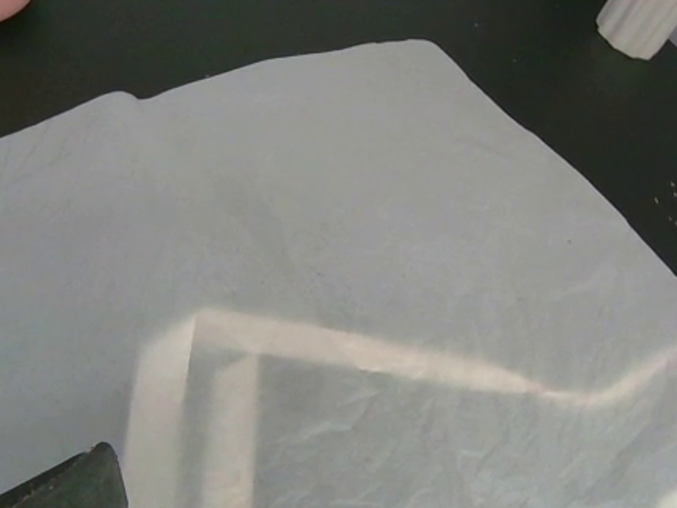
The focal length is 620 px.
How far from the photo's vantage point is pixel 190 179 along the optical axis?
0.39 metres

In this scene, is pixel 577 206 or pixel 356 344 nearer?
pixel 356 344

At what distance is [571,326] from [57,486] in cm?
37.5

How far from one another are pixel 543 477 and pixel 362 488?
106 millimetres

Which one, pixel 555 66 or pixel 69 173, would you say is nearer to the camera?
pixel 69 173

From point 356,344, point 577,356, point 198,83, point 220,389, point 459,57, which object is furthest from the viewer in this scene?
point 459,57

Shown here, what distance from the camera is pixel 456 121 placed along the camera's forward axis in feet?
1.67

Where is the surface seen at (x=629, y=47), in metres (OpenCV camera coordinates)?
(0.332, -0.236, 0.677)

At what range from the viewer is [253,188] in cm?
40.3

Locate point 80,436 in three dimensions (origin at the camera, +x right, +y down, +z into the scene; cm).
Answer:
(-11.6, 8.3, 28.9)

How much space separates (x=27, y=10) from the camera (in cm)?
45.5

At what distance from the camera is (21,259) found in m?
0.33

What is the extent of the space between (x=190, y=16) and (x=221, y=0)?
3.9 cm

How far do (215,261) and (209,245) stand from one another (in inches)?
0.45

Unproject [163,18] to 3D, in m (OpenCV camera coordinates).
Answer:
(-0.132, -0.180, 0.491)

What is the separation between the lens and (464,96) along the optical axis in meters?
0.54

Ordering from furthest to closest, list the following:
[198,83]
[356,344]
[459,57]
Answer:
1. [459,57]
2. [198,83]
3. [356,344]

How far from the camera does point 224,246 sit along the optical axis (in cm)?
37.0

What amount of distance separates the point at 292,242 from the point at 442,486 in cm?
16.9

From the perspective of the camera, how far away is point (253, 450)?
305mm

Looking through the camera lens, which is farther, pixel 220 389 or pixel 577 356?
pixel 577 356

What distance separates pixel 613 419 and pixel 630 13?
497 millimetres

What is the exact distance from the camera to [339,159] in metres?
0.44
